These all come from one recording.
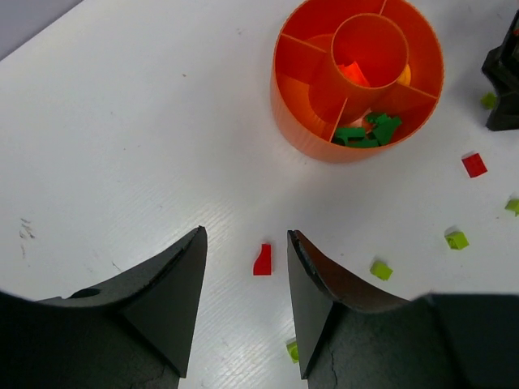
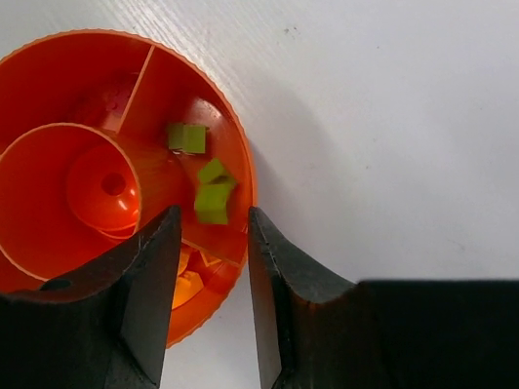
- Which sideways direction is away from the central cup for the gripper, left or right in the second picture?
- right
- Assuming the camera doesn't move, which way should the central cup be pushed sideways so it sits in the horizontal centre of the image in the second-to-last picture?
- left
